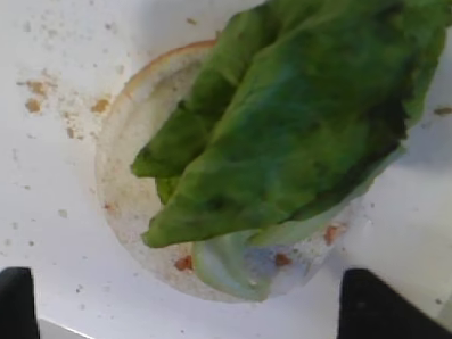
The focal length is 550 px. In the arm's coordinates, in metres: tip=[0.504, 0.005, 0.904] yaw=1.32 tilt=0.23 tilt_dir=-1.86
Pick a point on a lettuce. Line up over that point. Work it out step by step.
Lettuce: pixel (300, 120)
Where the gripper would land: (215, 237)
Error right in the image ≈ 0.020 m
Error up in the image ≈ 0.030 m
Image right, in the arm's axes = (cos(yaw), sin(yaw)) = (cos(1.32), sin(1.32)) = (0.248, 0.969)
Image up, in the arm's axes = (-sin(yaw), cos(yaw)) = (-0.969, 0.248)
Move = error right * image right + error up * image up = 0.020 * (0.248, 0.969) + 0.030 * (-0.969, 0.248) = (-0.024, 0.027) m
Goal = tip + move = (0.504, 0.005) + (-0.024, 0.027) = (0.480, 0.032) m
Distance to move = sqrt((-0.024)^2 + 0.027^2) = 0.036 m
Lined up before moving (within 0.02 m)? 0.036 >= 0.02, so no
